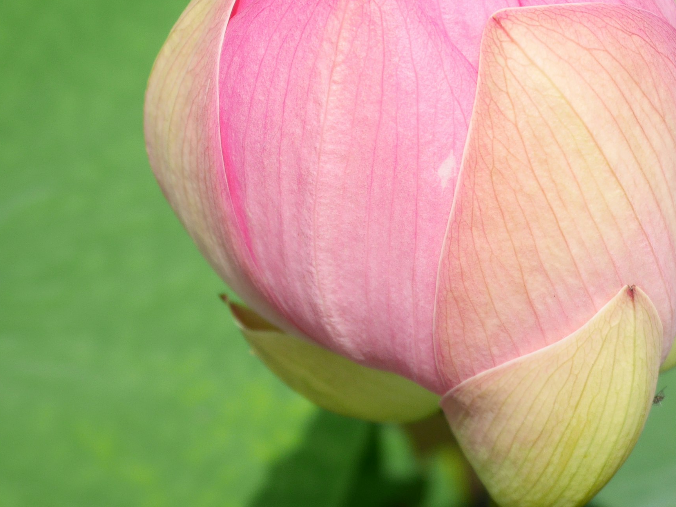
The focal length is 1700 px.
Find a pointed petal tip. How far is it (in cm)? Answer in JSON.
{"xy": [561, 412], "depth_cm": 25.3}
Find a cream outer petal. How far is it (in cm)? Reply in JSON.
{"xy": [573, 182], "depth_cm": 24.6}
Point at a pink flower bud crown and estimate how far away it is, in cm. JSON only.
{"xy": [453, 150], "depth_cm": 24.6}
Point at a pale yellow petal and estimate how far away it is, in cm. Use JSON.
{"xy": [197, 123], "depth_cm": 25.7}
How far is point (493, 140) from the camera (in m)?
0.243
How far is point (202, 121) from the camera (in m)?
0.256
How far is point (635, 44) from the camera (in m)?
0.249
